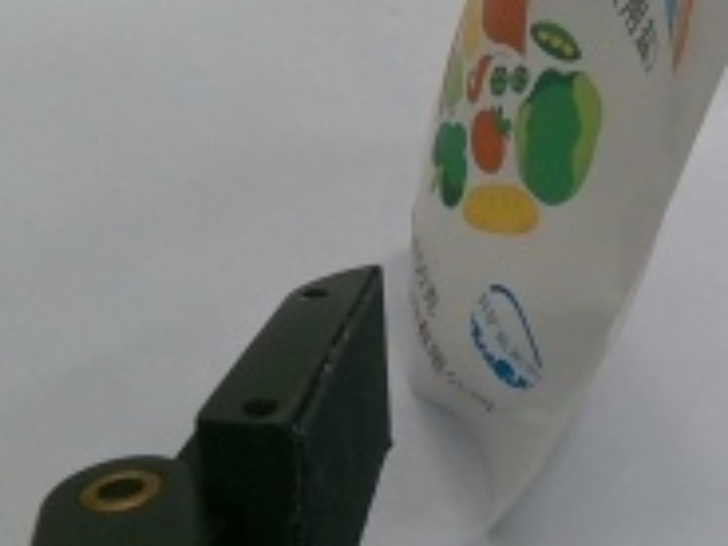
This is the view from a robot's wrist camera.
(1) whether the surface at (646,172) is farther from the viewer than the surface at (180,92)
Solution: no
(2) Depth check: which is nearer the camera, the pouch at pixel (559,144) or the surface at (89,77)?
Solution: pouch at pixel (559,144)
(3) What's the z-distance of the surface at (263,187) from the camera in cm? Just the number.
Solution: 20.1
